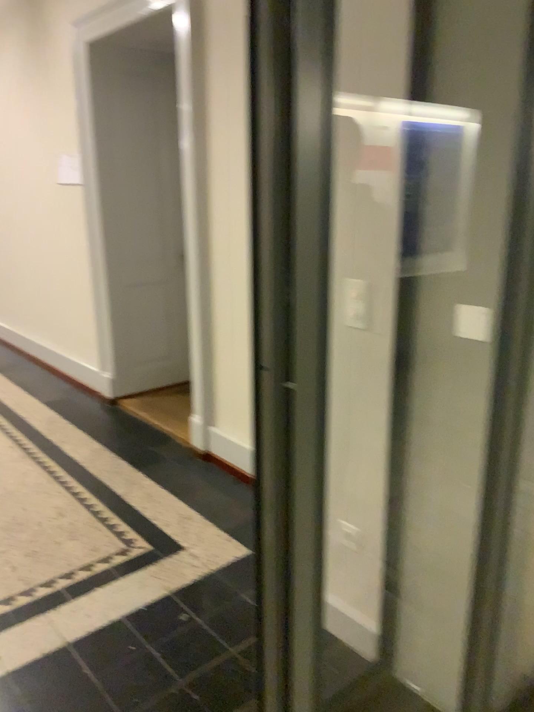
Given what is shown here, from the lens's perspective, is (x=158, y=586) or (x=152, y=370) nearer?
(x=158, y=586)

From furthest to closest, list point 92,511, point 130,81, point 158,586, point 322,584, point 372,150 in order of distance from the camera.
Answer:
point 130,81
point 92,511
point 158,586
point 322,584
point 372,150

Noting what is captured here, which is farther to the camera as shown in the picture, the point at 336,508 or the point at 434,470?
the point at 336,508

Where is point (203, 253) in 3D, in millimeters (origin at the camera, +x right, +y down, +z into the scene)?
(-332, -503, 3133)

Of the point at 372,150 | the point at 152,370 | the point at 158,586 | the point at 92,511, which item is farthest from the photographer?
the point at 152,370

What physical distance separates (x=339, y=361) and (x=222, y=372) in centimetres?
211

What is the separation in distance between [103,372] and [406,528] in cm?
338

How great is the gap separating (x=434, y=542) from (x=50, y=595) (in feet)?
5.42

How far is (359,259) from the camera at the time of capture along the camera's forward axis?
44.4 inches

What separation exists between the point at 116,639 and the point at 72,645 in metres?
0.15

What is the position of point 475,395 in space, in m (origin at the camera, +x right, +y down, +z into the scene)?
(0.42, 0.09, 1.19)

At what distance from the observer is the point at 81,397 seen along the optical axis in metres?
4.45

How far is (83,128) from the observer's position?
12.5 feet

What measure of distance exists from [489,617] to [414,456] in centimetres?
40

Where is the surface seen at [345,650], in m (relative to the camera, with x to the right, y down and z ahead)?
(0.18, 0.69, 1.35)

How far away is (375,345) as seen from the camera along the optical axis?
3.78 feet

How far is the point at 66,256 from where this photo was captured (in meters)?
4.75

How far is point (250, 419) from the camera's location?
3.02 meters

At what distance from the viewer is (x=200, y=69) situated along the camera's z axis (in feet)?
9.90

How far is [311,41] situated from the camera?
1.08 meters

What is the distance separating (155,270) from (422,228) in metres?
3.32

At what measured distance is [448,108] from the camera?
3.42 ft

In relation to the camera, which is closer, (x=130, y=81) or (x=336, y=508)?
(x=336, y=508)
